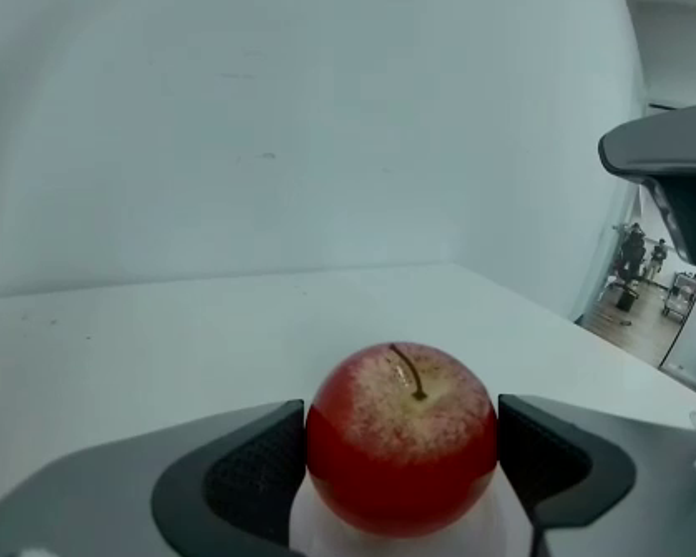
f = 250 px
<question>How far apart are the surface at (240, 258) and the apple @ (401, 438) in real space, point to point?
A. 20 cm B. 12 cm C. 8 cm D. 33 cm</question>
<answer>D</answer>
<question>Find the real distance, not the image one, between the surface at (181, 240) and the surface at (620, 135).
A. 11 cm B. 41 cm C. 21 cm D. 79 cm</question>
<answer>B</answer>
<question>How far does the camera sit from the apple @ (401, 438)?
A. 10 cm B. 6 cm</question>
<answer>B</answer>
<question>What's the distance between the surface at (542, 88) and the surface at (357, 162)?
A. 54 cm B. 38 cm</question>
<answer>A</answer>
